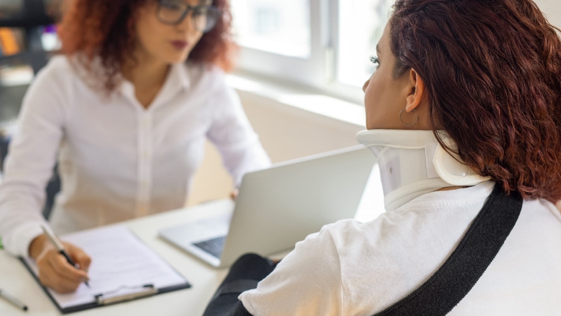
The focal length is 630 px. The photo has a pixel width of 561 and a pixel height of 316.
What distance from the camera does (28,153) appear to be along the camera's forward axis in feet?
5.33

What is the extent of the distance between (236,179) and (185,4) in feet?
1.85

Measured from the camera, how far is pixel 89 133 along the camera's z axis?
179 centimetres

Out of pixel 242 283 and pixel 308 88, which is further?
pixel 308 88

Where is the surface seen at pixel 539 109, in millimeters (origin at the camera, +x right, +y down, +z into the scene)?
(329, -62, 805)

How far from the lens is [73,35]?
183 cm

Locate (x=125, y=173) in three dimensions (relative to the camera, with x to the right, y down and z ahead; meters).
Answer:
(-0.46, 0.05, 1.86)

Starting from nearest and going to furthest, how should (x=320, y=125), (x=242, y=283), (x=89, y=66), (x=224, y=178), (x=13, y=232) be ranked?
(x=242, y=283) < (x=13, y=232) < (x=89, y=66) < (x=320, y=125) < (x=224, y=178)

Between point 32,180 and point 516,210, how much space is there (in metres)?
1.22

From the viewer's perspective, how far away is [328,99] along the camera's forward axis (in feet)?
7.52

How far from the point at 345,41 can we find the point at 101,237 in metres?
1.23

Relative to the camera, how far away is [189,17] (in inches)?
68.2

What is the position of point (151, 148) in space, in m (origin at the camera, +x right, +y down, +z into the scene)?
(-0.38, -0.03, 1.85)

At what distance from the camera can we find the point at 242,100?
2.63 metres

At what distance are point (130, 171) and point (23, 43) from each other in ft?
4.94

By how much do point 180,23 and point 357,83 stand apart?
776 mm

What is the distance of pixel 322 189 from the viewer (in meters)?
1.31

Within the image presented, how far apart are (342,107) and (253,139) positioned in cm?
36

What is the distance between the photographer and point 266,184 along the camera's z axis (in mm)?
1224

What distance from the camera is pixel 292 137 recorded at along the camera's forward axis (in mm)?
2355

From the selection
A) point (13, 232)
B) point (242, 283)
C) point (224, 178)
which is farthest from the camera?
point (224, 178)

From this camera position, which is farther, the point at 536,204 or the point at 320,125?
the point at 320,125
